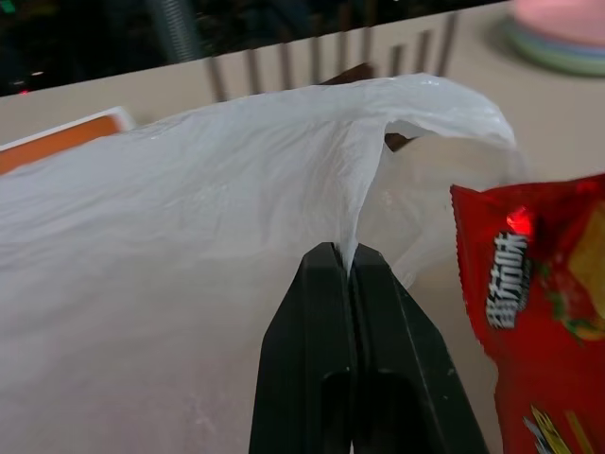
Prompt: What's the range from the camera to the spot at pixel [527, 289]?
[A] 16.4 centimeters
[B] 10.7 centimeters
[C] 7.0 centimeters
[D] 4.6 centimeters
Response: [B] 10.7 centimeters

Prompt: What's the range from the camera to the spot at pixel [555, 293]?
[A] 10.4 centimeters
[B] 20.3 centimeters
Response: [A] 10.4 centimeters

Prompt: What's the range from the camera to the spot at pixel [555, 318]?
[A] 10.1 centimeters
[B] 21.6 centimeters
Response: [A] 10.1 centimeters

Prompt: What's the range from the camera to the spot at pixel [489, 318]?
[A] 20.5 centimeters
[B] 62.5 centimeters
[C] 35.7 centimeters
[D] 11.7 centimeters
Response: [D] 11.7 centimeters

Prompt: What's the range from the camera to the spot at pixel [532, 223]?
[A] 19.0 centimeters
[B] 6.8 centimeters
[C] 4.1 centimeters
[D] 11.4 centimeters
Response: [D] 11.4 centimeters

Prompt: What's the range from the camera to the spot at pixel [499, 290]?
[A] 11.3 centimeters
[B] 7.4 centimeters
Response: [A] 11.3 centimeters

